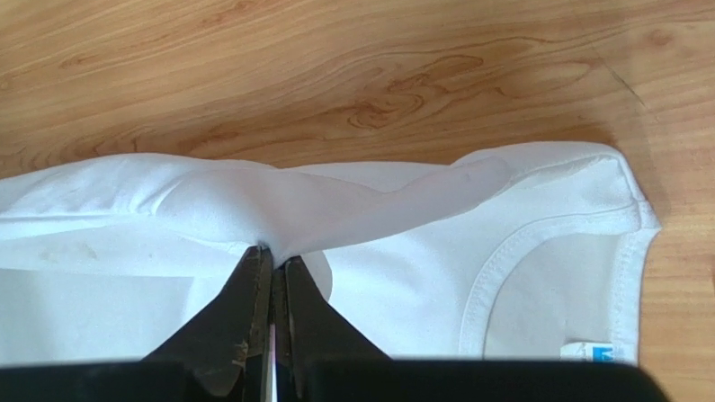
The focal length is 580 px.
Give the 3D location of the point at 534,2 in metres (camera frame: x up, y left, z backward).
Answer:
(0.100, -0.087, -0.303)

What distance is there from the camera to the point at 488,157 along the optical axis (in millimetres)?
320

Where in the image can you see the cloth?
(156, 202)

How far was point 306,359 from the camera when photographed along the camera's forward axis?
7.7 centimetres

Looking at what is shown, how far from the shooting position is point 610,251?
1.043 feet

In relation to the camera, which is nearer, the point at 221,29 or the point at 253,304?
the point at 253,304

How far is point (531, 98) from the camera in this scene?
0.315m

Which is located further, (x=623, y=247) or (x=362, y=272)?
(x=362, y=272)

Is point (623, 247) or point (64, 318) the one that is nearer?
point (623, 247)

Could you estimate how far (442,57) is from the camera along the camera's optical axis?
0.324 meters

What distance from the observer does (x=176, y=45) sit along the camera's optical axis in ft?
1.231

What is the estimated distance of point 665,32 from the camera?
28.9cm

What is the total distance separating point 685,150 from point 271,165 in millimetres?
225

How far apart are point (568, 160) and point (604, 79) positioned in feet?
0.141

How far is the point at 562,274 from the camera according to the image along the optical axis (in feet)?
1.077

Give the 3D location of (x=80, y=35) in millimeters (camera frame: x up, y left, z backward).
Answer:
(122, 203, -399)

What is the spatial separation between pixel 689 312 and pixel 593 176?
0.281 ft

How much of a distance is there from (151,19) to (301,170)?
14.7 cm
